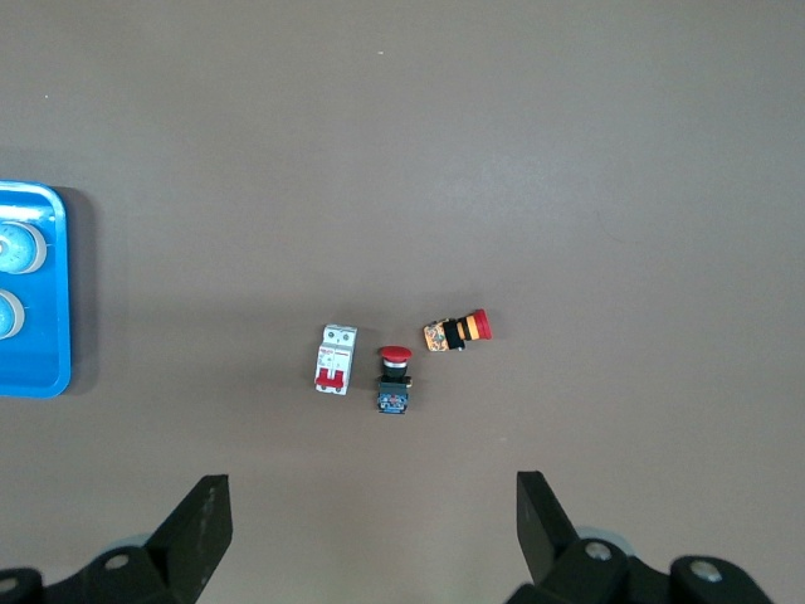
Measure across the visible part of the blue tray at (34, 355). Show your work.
True span ≈ 26.1 cm
Opposite edges: (35, 184), (35, 397)
Apparent span = 397 - 184 = 213 px
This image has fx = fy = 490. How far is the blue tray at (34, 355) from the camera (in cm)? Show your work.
Depth = focal length · true span / apparent span = 490 · 26.1 / 213 = 60.0 cm
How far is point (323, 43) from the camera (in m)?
0.564
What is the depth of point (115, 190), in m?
0.593
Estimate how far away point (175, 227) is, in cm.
59.7
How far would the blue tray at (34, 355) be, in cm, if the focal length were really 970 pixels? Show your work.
Depth = focal length · true span / apparent span = 970 · 26.1 / 213 = 118.9 cm
